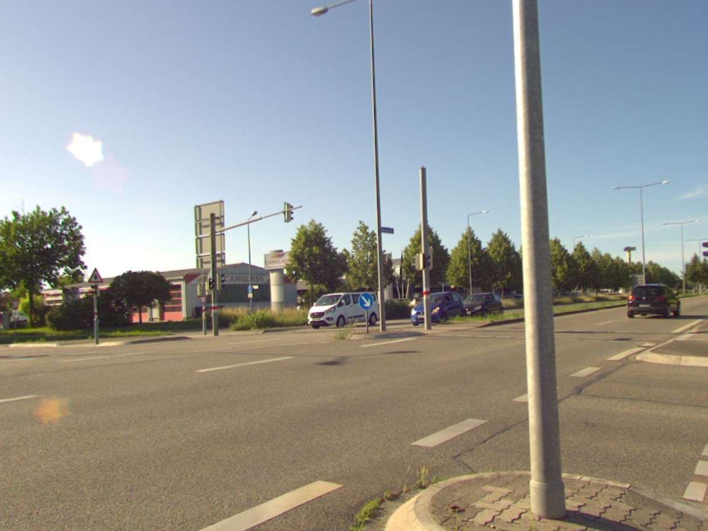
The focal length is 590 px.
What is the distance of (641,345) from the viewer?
16.9 meters

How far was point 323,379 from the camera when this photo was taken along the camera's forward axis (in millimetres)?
11108

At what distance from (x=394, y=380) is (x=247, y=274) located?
5344 cm

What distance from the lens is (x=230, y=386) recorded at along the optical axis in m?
10.3

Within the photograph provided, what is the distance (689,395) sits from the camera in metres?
8.53

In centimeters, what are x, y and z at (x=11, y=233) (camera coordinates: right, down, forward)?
(-2820, -259, 4814)

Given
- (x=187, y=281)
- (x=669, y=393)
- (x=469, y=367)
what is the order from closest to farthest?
1. (x=669, y=393)
2. (x=469, y=367)
3. (x=187, y=281)

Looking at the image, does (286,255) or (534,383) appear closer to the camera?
(534,383)

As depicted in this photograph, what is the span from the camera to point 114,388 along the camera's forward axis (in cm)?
1036

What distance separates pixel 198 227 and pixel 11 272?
25.8 meters

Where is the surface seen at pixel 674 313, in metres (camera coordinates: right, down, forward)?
(16.19, 2.40, 30.37)

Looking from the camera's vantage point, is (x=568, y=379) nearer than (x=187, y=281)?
Yes

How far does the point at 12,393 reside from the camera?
10.1 meters

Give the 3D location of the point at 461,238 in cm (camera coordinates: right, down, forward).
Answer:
(1407, -342, 7811)

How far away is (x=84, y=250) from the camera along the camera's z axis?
176 feet

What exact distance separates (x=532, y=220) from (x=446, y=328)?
882 inches

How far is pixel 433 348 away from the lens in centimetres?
1673

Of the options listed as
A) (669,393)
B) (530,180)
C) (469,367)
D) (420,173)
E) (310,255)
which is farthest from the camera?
(310,255)

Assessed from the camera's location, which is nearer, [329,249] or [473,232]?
[329,249]

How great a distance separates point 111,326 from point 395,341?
34170 mm

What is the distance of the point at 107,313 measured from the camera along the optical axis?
157ft

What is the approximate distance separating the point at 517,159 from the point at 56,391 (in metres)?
9.39

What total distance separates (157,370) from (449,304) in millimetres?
18252
